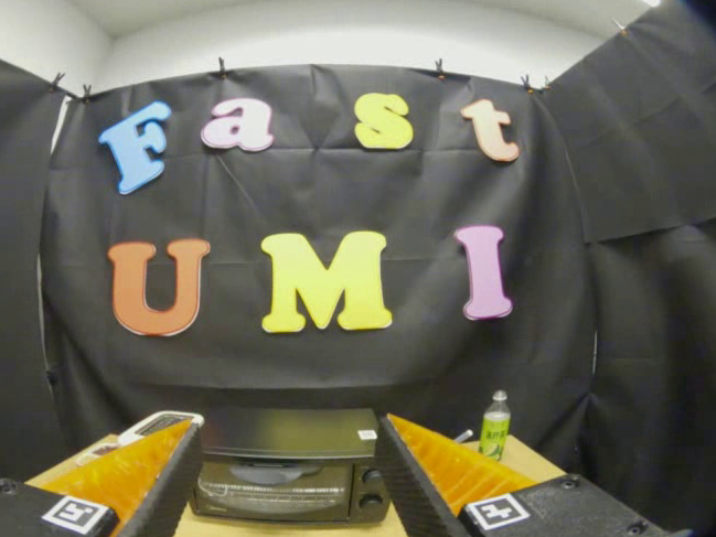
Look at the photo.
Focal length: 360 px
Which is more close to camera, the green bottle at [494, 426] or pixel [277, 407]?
The green bottle at [494, 426]
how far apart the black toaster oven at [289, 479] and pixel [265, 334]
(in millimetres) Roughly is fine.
Approx. 551mm
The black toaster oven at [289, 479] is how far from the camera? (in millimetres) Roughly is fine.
Approx. 424mm
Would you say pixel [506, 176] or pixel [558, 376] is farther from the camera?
Pixel [506, 176]
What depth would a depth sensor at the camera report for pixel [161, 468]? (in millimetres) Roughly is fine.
Approx. 88mm
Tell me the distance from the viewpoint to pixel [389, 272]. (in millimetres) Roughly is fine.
Approx. 1034mm
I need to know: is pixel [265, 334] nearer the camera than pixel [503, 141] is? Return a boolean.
True
